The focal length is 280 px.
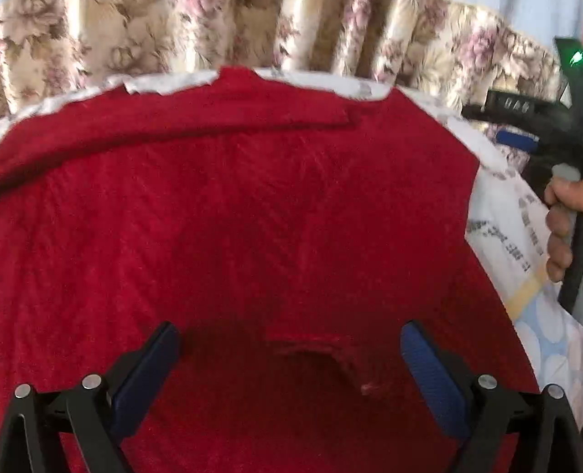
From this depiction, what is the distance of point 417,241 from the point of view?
172mm

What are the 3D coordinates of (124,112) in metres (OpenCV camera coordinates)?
(-0.164, -0.124, 0.224)

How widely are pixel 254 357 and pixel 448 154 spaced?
24.8 cm

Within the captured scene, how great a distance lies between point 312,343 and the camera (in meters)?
0.12

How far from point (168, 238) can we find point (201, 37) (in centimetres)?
44.2

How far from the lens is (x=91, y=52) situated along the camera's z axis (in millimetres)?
333

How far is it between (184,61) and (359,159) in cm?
43.0

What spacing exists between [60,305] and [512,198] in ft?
1.50

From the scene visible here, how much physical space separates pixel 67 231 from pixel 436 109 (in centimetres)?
54.2

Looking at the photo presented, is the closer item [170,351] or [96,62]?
[170,351]

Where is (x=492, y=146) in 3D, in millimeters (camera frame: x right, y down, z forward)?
(347, -158, 379)

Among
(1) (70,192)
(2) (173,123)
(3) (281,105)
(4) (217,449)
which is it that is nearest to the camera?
(4) (217,449)

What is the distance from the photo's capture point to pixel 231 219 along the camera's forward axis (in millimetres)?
161

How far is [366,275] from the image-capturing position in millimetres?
150

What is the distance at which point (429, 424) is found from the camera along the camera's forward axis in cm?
10.3

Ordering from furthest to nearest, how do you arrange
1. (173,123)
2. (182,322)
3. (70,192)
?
(173,123) > (70,192) > (182,322)

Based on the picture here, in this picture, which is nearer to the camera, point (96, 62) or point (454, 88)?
point (96, 62)

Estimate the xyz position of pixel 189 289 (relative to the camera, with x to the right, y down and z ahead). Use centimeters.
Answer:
(-5.0, 2.6, 13.1)

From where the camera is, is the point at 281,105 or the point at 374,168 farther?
the point at 281,105

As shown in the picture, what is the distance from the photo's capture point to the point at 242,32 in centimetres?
49.4

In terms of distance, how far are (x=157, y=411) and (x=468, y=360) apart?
0.16 meters

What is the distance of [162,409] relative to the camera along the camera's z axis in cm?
9.4

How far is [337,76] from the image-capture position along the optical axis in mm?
429
